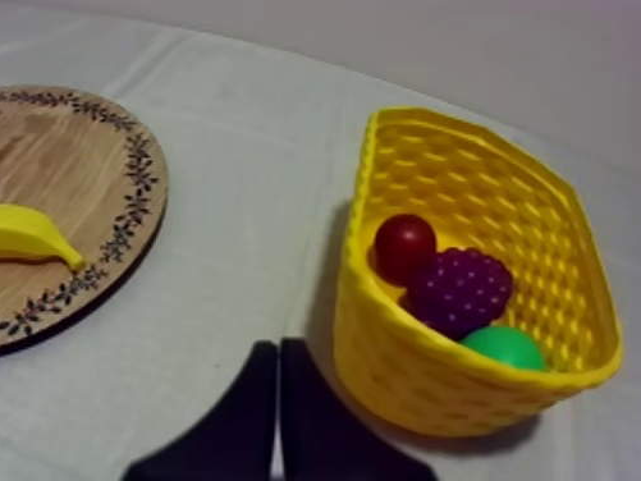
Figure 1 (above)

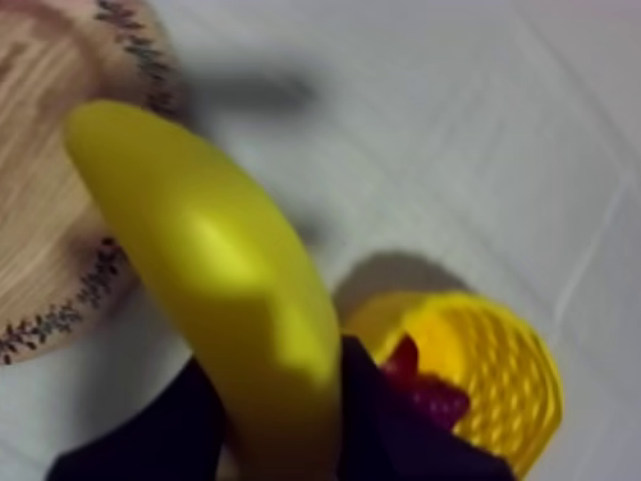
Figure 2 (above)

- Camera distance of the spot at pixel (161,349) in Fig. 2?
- 12.6 in.
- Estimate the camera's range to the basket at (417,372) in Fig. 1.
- 9.0 in.
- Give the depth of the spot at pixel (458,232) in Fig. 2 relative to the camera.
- 15.1 in.
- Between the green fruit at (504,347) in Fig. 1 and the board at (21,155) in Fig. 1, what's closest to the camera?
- The green fruit.
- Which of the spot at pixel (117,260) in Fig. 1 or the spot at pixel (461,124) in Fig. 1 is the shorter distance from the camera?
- The spot at pixel (117,260) in Fig. 1.
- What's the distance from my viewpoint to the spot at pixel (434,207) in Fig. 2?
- 14.8 in.
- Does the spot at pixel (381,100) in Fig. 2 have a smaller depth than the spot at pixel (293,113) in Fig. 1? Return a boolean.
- True
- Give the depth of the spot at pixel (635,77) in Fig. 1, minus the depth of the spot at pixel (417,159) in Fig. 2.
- 7.4 in.
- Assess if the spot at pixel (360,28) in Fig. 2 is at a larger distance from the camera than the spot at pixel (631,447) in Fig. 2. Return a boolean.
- False
